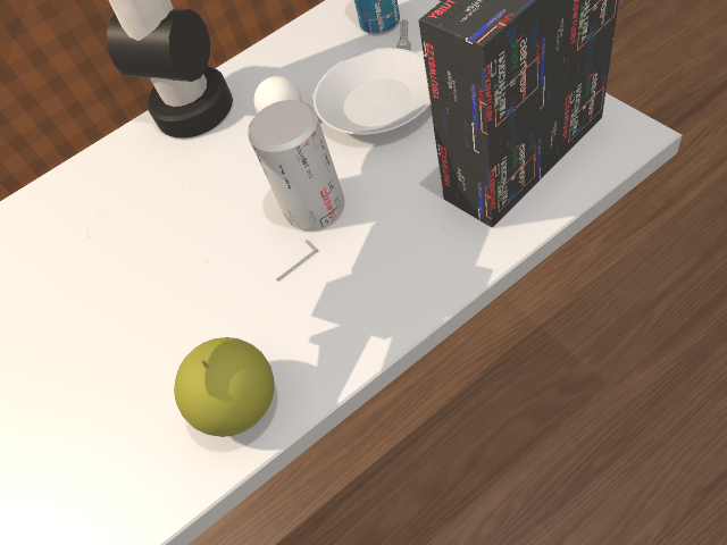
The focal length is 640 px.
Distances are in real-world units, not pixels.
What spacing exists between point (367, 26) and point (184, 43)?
23.9cm

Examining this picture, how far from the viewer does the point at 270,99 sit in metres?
0.72

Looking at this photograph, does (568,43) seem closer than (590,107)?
Yes

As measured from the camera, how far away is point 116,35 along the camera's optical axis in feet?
2.31

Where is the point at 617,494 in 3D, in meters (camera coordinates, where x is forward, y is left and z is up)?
(1.277, -0.503, -0.440)

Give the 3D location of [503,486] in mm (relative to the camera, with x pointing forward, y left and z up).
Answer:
(1327, -289, -441)

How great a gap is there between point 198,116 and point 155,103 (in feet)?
0.21

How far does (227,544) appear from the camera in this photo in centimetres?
137.0

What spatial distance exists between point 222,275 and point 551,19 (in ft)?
1.26

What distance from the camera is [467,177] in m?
0.59

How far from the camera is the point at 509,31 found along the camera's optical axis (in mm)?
466

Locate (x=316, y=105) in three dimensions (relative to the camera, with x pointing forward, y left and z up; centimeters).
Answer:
(74.0, 5.4, 19.2)

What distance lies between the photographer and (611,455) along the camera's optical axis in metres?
1.32

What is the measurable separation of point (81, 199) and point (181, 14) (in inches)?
9.67

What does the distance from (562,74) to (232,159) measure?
0.38m

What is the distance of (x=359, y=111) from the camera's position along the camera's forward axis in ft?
2.45

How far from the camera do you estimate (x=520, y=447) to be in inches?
53.72

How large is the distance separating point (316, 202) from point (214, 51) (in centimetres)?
52.5

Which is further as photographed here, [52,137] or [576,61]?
[52,137]

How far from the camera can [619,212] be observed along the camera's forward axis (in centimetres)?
164.7

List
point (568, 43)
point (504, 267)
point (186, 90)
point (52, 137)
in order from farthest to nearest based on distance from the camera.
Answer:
point (52, 137)
point (186, 90)
point (504, 267)
point (568, 43)

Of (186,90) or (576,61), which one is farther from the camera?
(186,90)

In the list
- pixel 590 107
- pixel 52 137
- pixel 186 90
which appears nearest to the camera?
pixel 590 107
